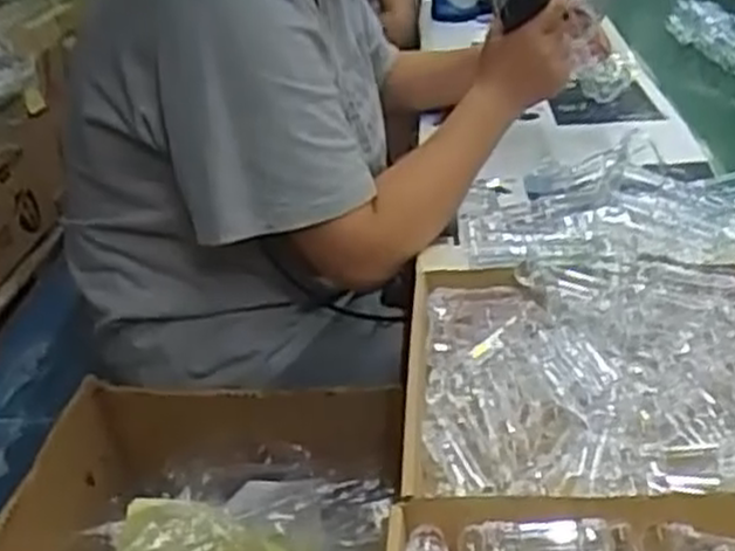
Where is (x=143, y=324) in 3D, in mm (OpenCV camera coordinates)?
(-228, 51, 976)

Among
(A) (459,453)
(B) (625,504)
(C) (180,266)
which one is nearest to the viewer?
(B) (625,504)

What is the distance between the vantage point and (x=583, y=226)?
0.793 meters

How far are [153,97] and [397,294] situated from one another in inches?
15.62

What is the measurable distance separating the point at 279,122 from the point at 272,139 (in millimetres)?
16

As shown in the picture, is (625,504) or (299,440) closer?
(625,504)

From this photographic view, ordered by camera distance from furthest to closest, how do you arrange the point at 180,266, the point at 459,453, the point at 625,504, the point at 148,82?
the point at 180,266, the point at 148,82, the point at 459,453, the point at 625,504

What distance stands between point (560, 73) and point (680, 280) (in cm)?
39.5

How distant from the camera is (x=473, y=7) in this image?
1.862 m

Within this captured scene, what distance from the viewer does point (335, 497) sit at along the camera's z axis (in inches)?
32.45

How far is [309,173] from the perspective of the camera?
0.818 m

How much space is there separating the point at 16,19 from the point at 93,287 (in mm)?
1632

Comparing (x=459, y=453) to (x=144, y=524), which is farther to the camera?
(x=144, y=524)

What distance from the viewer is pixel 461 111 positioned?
0.915 metres

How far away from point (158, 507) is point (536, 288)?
35.1cm

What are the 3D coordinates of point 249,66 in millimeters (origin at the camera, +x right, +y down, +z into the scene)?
(-99, -178, 801)

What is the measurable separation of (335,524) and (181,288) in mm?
296

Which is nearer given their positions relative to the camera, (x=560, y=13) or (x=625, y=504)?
(x=625, y=504)

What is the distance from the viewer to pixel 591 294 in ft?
2.232

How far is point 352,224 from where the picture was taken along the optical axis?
32.84 inches

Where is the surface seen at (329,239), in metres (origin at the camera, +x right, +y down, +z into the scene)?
(-0.034, -0.033, 0.843)

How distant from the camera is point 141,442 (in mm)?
900

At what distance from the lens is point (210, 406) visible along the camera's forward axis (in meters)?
0.883
